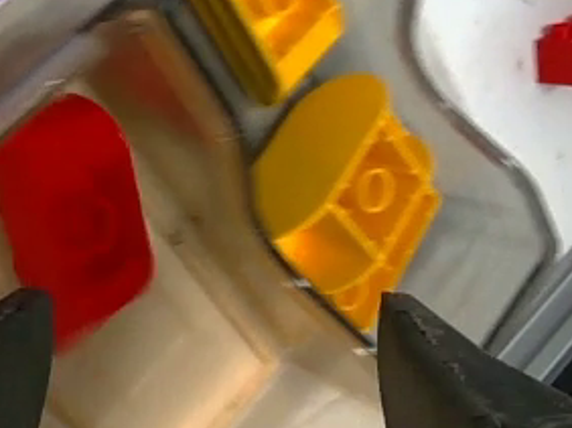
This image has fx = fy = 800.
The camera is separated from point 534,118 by 36 cm.
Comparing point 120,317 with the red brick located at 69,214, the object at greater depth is point 120,317.
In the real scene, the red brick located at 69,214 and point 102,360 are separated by 6 cm, point to point.
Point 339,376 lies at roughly 26 cm from the camera.
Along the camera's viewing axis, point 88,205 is 20 cm out.
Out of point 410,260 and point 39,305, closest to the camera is point 39,305.
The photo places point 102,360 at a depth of 25 cm.
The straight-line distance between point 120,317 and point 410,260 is 11 cm.
